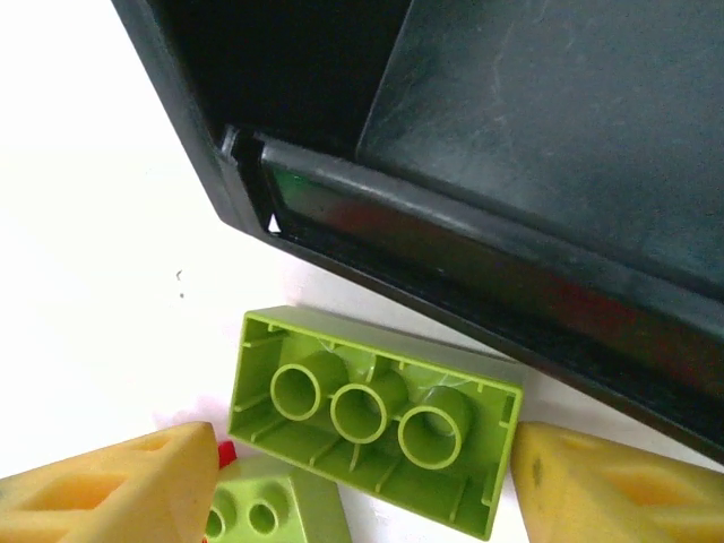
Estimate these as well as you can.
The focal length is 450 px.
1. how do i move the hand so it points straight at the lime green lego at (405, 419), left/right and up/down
right by 0.3 in, up by 0.2 in
